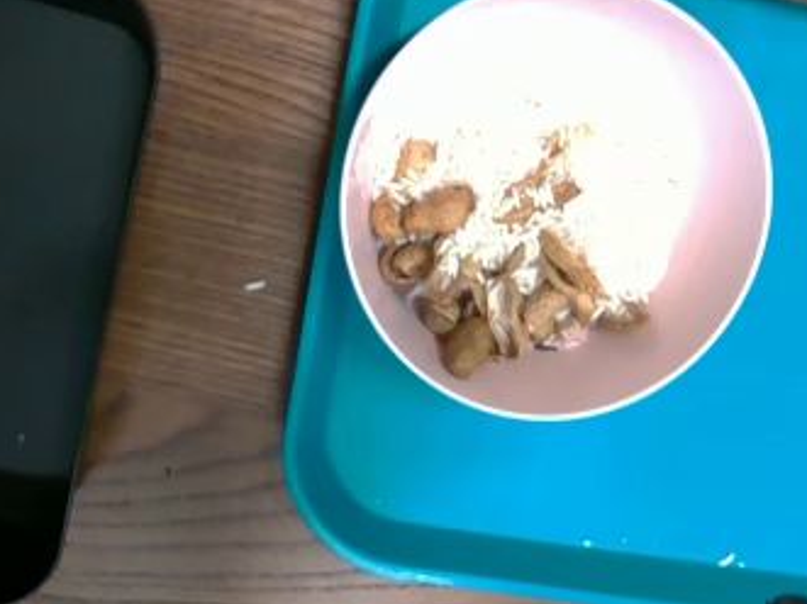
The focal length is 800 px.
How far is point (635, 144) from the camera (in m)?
0.236
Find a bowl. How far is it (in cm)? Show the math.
Location: (557, 37)
Opposite edges: (342, 198), (771, 198)
Size in the image = 771 - 342 = 429 px
True size ~ 11.9 cm
Distance from the camera = focal length * true size / size in the image = 800 * 11.9 / 429 = 22.2 cm
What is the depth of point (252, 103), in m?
0.247
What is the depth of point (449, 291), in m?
0.236
